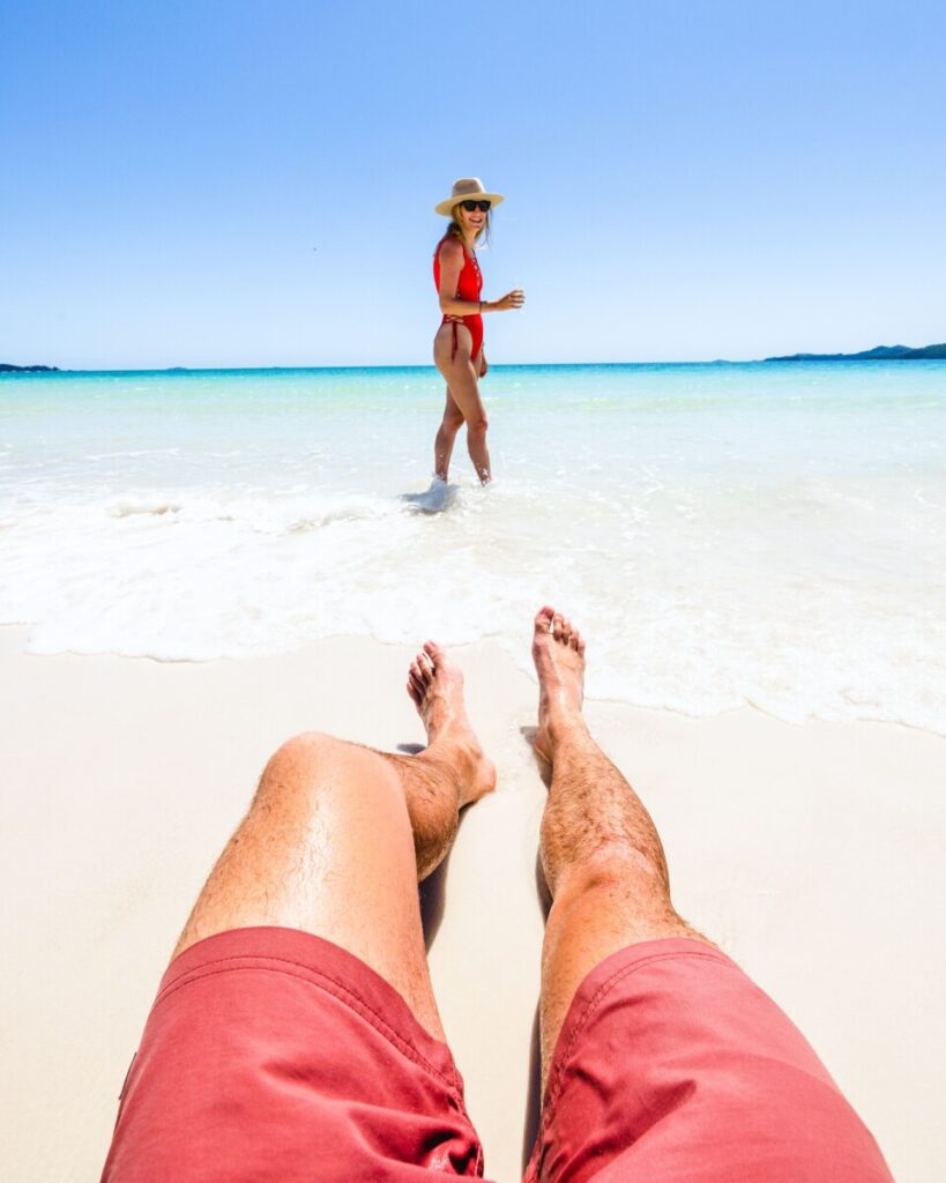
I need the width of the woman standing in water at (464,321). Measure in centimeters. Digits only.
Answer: 45.0
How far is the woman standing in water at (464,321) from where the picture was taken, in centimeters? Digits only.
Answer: 439.2
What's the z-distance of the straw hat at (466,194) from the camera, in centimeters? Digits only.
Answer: 396.7
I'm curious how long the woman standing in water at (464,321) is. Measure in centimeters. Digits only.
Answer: 171.5
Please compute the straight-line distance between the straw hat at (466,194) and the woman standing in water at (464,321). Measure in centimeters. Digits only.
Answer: 66.6
